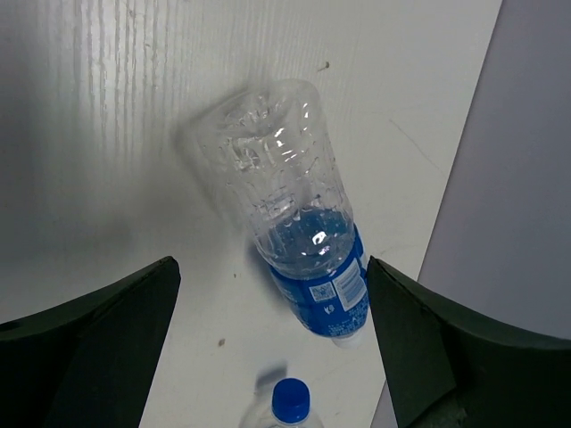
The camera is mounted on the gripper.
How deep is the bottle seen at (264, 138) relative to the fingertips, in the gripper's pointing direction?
About 0.093 metres
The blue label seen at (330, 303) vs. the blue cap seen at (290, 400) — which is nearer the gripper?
The blue label
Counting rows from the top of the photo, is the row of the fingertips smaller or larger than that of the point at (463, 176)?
Larger
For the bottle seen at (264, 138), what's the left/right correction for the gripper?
Left by 0.007 metres
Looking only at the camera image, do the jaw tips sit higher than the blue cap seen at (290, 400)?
Yes
